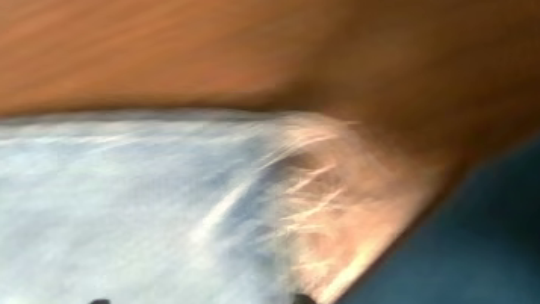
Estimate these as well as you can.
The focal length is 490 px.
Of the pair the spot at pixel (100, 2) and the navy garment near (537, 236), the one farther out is the spot at pixel (100, 2).
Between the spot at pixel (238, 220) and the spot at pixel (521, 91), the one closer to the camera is the spot at pixel (521, 91).
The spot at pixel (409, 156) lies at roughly 12.2 centimetres from the camera.
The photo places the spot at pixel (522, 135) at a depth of 11.2 centimetres.
